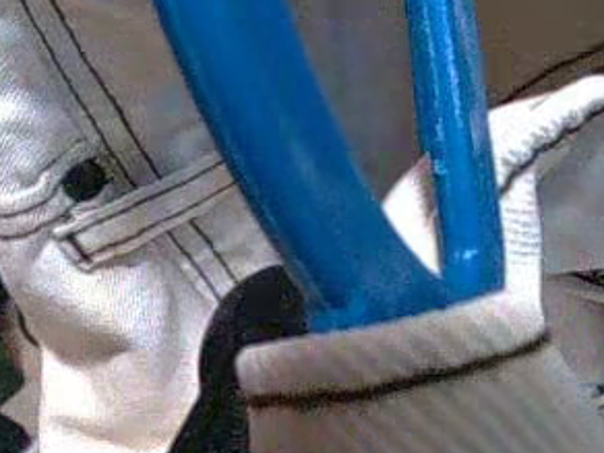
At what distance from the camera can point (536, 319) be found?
0.203 ft

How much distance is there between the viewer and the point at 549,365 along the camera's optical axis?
0.061 metres

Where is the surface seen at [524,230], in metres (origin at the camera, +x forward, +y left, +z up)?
(0.069, -0.018, 0.000)

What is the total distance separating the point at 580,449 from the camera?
0.061 meters

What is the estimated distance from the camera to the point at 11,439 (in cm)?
92.2

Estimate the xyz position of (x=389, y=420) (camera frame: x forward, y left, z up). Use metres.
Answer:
(0.057, -0.006, -0.013)

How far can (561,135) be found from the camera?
2.85 inches

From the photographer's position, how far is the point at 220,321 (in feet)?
0.272

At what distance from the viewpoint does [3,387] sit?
0.975m

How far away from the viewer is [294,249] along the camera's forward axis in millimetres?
60

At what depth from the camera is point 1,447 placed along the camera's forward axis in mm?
919

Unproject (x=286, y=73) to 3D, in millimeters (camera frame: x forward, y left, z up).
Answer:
(58, 1, 10)
